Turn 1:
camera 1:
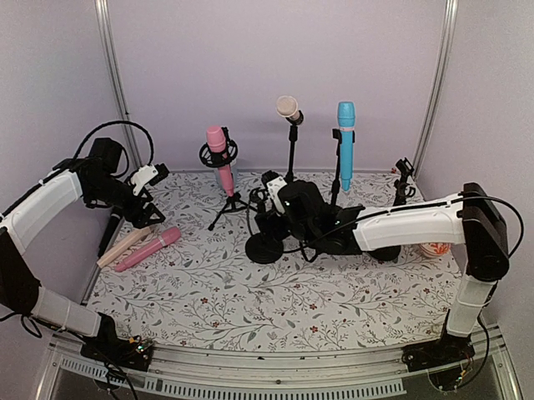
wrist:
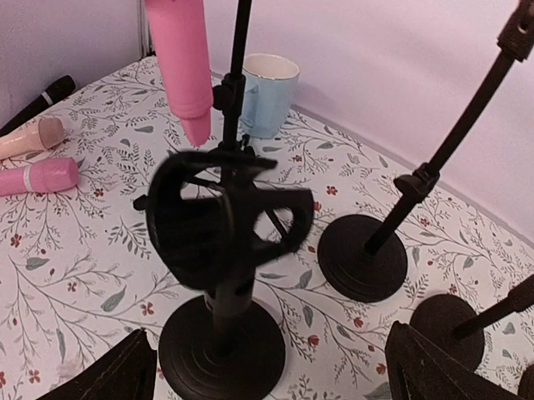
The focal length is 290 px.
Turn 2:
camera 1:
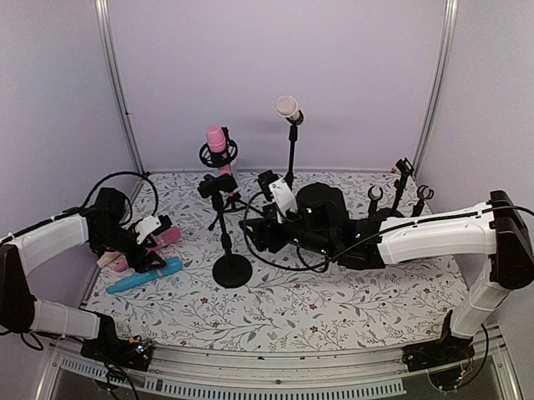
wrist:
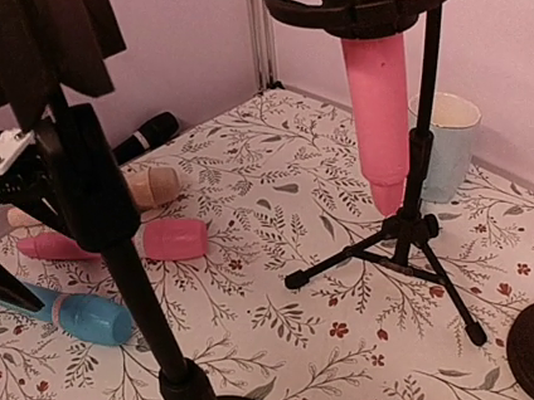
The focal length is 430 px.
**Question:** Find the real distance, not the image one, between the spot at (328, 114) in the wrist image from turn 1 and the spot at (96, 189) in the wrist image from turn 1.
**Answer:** 16.2 inches.

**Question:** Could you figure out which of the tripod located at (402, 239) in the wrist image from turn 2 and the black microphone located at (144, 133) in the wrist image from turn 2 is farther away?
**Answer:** The black microphone.

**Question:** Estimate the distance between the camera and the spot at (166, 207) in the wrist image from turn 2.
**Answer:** 20.2 inches.

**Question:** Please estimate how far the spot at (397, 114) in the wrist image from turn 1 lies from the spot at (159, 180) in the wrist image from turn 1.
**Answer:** 18.3 inches.

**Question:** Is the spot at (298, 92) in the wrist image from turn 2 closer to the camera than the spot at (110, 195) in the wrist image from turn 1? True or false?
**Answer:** False.

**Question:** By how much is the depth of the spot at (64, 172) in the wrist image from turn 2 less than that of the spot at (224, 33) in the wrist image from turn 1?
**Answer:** 16.1 inches.

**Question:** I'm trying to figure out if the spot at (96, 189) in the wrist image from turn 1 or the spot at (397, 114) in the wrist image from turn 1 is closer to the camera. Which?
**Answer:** The spot at (96, 189) in the wrist image from turn 1.

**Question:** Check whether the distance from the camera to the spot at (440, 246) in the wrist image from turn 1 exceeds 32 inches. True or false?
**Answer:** False.

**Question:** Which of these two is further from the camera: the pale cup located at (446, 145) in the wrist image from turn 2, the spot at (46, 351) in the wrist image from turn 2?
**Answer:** The pale cup located at (446, 145) in the wrist image from turn 2.

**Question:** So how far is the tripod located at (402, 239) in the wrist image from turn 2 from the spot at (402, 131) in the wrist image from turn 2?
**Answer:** 6.1 inches.

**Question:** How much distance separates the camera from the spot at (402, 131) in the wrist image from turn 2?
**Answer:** 9.3 inches.

